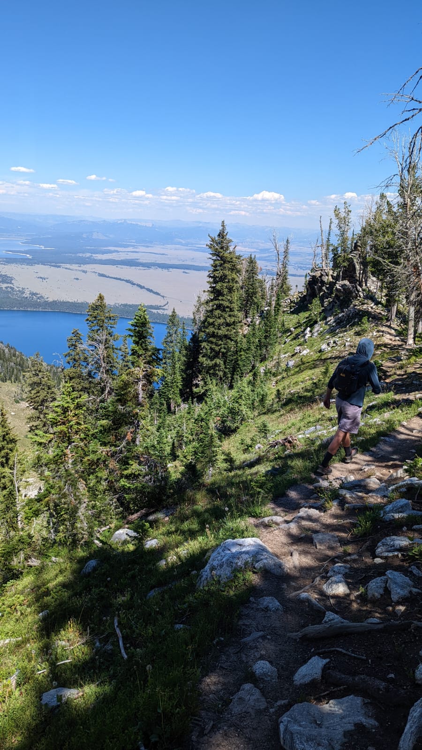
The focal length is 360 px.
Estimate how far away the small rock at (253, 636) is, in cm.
410.5
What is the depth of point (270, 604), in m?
4.609
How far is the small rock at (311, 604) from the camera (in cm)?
442.2
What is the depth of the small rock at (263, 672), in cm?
355.9
